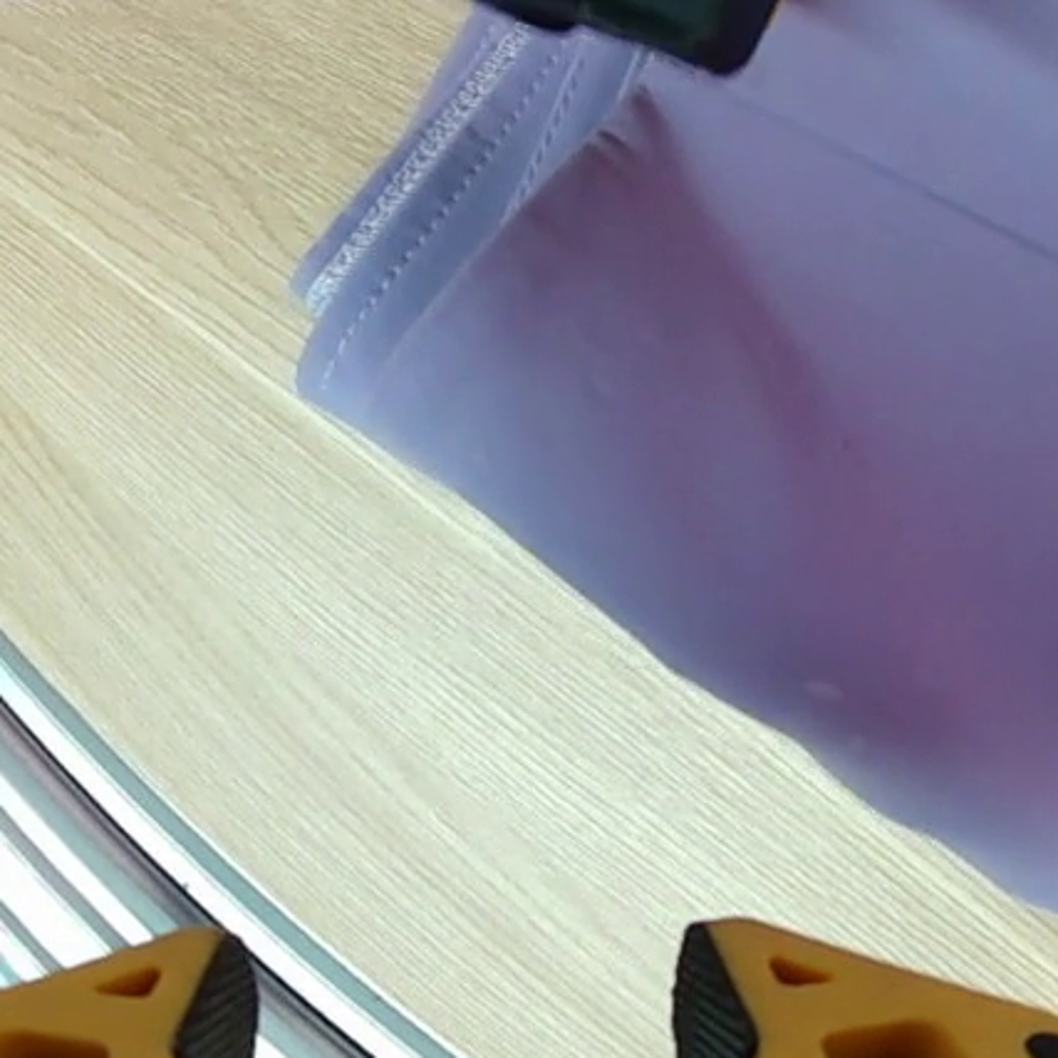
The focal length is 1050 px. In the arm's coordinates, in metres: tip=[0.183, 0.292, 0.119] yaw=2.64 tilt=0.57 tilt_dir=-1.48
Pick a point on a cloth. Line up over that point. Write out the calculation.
Cloth: at (935, 365)
Going straight down, the gripper lands at: (660, 702)
Gap right in the image ≈ 0.053 m
Gap up in the image ≈ 0.064 m
Image right, in the arm's axes = (cos(yaw), sin(yaw)) = (cos(2.64), sin(2.64)) = (-0.877, 0.481)
Image up, in the arm's axes = (-sin(yaw), cos(yaw)) = (-0.481, -0.877)
Move = gap right * image right + gap up * image up = 0.053 * (-0.877, 0.481) + 0.064 * (-0.481, -0.877) = (-0.077, -0.031) m
Goal = tip + move = (0.183, 0.292) + (-0.077, -0.031) = (0.106, 0.261) m
Distance to move = sqrt((-0.077)^2 + (-0.031)^2) = 0.083 m
Lined up before moving (within 0.02 m)? 0.083 >= 0.02, so no
